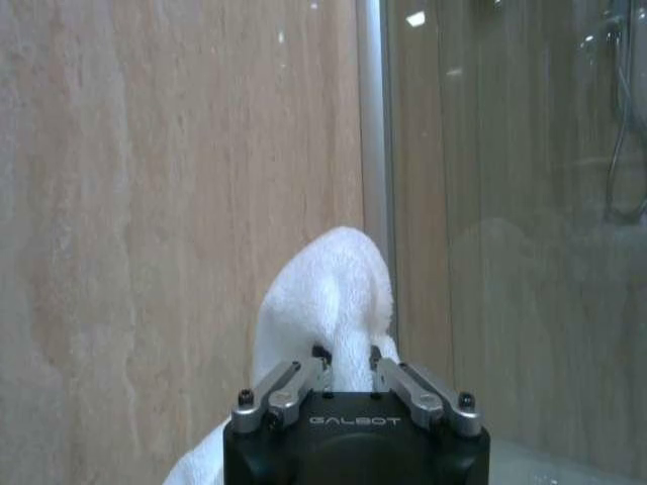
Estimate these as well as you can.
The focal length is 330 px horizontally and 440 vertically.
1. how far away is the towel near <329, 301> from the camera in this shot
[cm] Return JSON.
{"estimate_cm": 19.7}
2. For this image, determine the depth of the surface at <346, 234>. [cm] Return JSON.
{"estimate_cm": 23.0}
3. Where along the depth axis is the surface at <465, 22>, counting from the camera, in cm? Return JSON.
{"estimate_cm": 46.0}
